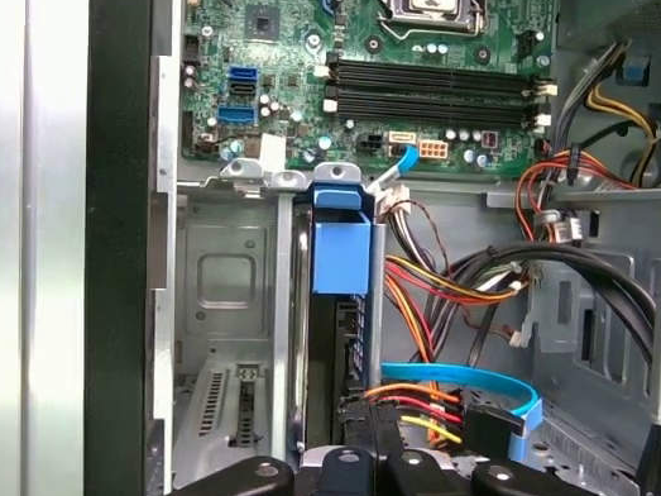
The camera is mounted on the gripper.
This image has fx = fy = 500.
Answer this for the image: pixel 587,133 closer to the camera than pixel 309,248?

No

Answer this for the image: pixel 196,266 closer to the camera than pixel 104,442?

No

Answer this for the image: pixel 274,447 closer to the camera than pixel 608,376?

Yes

Between pixel 309,248 and pixel 608,376, what's the distance? Answer in cm. Roughly is fine.

21 cm

